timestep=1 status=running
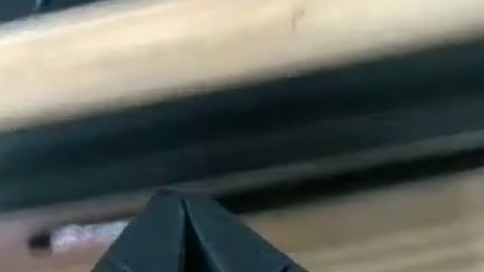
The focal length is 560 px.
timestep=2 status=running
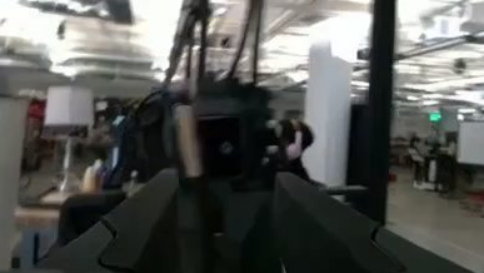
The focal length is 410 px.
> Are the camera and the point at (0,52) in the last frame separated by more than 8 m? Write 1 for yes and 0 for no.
0
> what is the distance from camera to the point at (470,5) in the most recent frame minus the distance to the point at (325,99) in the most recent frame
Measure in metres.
-0.695 m.
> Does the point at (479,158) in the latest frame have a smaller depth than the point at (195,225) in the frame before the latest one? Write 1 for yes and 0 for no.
0
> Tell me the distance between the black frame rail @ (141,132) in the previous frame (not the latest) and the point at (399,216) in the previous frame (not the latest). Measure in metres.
0.058 m.
